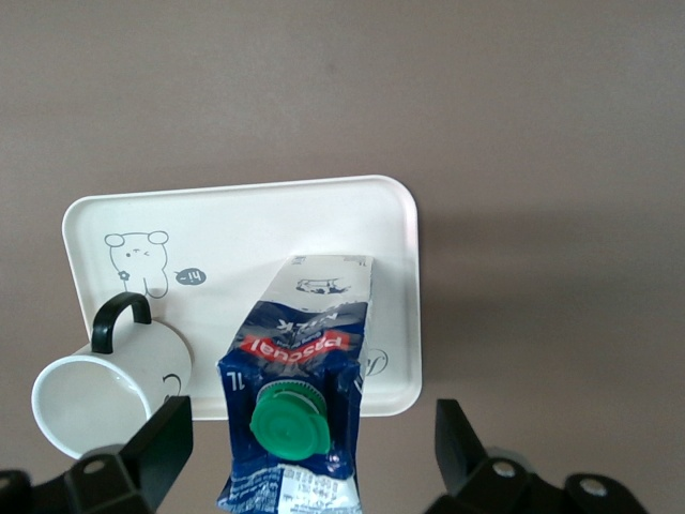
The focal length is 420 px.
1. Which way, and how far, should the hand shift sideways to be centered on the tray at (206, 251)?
Should be 11.1 centimetres to the left.
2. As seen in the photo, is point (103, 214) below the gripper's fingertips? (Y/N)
N.
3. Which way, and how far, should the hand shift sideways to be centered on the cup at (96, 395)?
Should be 20.9 centimetres to the left.
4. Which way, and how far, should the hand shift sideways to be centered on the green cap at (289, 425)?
Should be 1.2 centimetres to the left.
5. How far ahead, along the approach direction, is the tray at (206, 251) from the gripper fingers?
I'd say 21.1 centimetres.
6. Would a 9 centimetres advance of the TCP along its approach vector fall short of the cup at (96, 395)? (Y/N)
Y
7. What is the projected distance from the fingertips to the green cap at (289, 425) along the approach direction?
Approx. 0.6 centimetres.
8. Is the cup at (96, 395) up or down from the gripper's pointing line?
You'd move down.
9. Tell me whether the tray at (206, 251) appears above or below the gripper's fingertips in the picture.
The tray at (206, 251) appears above the gripper's fingertips in the picture.
